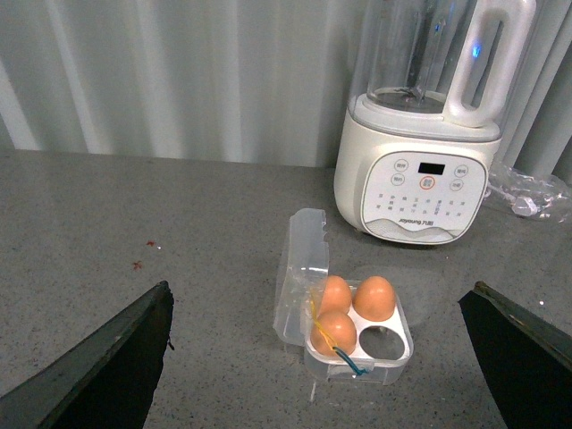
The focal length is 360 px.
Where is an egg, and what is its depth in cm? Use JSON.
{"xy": [374, 299], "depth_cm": 35.1}
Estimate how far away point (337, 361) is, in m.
0.311
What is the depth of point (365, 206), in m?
0.470
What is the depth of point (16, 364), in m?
0.328
